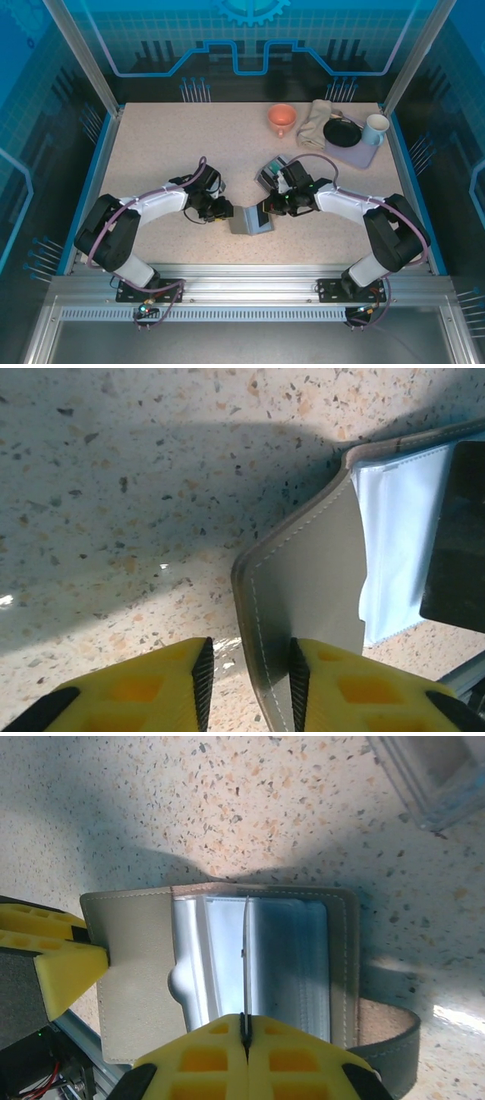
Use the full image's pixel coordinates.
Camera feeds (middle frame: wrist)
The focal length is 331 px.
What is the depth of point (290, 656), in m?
0.10
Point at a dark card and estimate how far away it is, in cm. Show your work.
Pixel: (476, 534)
Opposite edges: (468, 441), (468, 628)
Size in pixels = 628 − 441 = 187 px
Real size ≈ 8.1 cm
Distance = focal length × real size / size in pixels = 331 × 8.1 / 187 = 14.3 cm
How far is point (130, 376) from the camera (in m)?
0.08
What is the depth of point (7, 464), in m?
0.08
